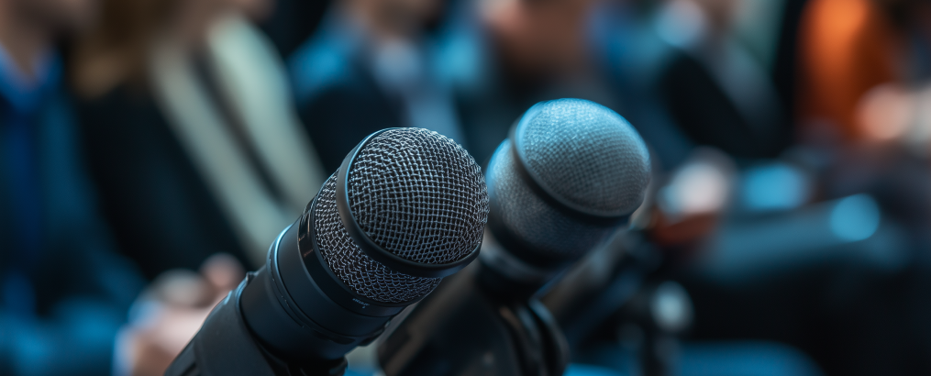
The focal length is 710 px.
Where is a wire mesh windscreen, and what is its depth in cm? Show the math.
Position in the image: (404, 212)
Edges: (340, 279), (463, 149)
Span in pixels = sqrt((463 - 340)**2 + (279 - 149)**2) = 179 px
True span ~ 4.7 cm
Depth = focal length * true span / span in pixels = 710 * 4.7 / 179 = 18.6 cm
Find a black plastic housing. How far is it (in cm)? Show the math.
Position in the image: (307, 302)
Edges: (262, 268), (365, 342)
Span in pixels = sqrt((365 - 262)**2 + (342 - 268)**2) = 127 px
True span ~ 3.7 cm
Depth = focal length * true span / span in pixels = 710 * 3.7 / 127 = 20.7 cm
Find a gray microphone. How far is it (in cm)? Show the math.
Position in the image: (559, 192)
Edges: (493, 289), (614, 112)
Span in pixels = sqrt((614 - 493)**2 + (289 - 112)**2) = 214 px
True span ~ 7.3 cm
Depth = focal length * true span / span in pixels = 710 * 7.3 / 214 = 24.2 cm
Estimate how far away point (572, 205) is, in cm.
23.0
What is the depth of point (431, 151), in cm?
19.2
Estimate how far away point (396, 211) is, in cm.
18.2
